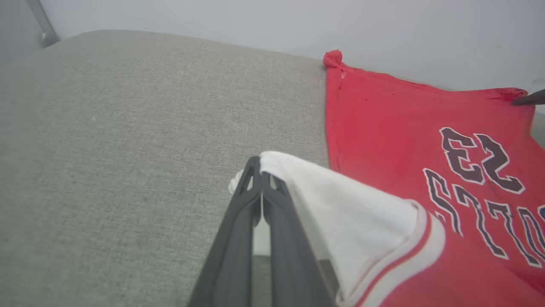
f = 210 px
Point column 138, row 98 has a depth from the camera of 21.9cm.
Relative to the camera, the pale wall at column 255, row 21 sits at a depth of 50.4cm.
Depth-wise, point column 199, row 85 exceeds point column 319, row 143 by 4.0cm.
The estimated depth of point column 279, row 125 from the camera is 22.0cm.
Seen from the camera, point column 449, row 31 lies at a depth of 48.5cm.
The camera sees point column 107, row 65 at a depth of 26.0cm.
